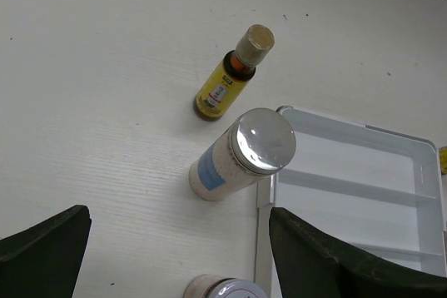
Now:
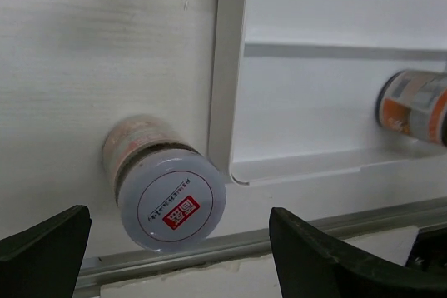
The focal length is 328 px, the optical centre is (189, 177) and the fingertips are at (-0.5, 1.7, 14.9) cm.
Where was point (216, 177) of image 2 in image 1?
out of view
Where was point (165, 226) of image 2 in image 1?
out of view
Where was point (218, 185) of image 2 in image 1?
out of view
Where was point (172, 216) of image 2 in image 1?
out of view
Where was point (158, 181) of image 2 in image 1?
[231, 294]
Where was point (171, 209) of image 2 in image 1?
out of view
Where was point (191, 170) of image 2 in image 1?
[250, 290]
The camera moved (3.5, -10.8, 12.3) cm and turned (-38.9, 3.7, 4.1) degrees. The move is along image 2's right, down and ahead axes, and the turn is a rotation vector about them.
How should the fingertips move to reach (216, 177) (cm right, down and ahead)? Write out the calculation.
In image 1: out of view, so can't triangulate
Depth by eye ≈ 18.5 cm
Right of the camera = (x − centre x) × depth / focal length = (216 − 189) × 18.5 / 328 = 1.5 cm
Down from the camera = (y − centre y) × depth / focal length = (177 − 177) × 18.5 / 328 = 0.0 cm
From the fingertips = (right, down, depth) − fingertips = (1.5, 0.0, 18.5) − (-0.5, 1.7, 14.9) = (2.0, -1.7, 3.6) cm
If I closed now, would that point be between the fingertips? no
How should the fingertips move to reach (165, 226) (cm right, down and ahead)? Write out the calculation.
In image 1: out of view, so can't triangulate
Depth by eye ≈ 18.5 cm
Right of the camera = (x − centre x) × depth / focal length = (165 − 189) × 18.5 / 328 = -1.4 cm
Down from the camera = (y − centre y) × depth / focal length = (226 − 177) × 18.5 / 328 = 2.8 cm
From the fingertips = (right, down, depth) − fingertips = (-1.4, 2.8, 18.5) − (-0.5, 1.7, 14.9) = (-0.9, 1.1, 3.6) cm
If I closed now, would that point be between the fingertips? no
